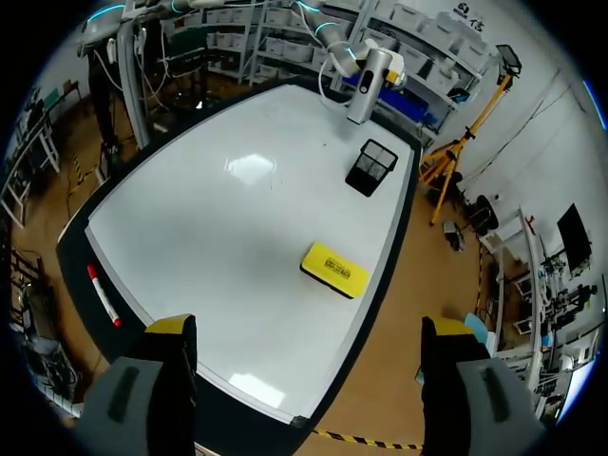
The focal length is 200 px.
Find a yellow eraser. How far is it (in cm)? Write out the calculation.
Pixel: (328, 266)
Edges: (307, 254), (364, 288)
Size in pixels = √((364 − 307)² + (288 − 254)²) = 66 px
Actual size ≈ 10.9 cm
Depth = focal length × actual size / size in pixels = 200 × 10.9 / 66 = 33.0 cm
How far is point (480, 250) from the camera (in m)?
1.750
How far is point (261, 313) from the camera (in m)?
0.279
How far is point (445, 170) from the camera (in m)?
1.715
